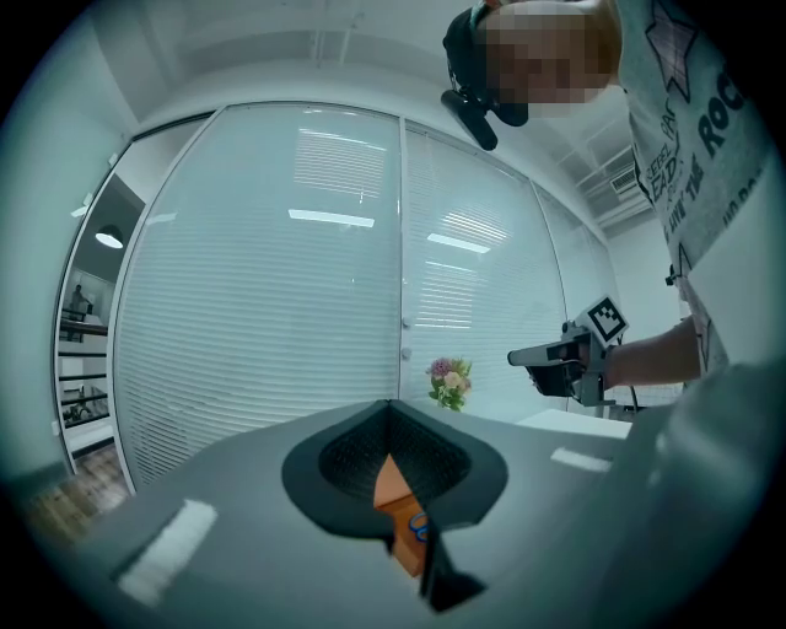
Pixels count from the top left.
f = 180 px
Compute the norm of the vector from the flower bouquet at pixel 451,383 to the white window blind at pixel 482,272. 54.0 centimeters
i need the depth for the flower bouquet 43.8 centimeters
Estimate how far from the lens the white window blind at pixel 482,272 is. 75.9 centimeters
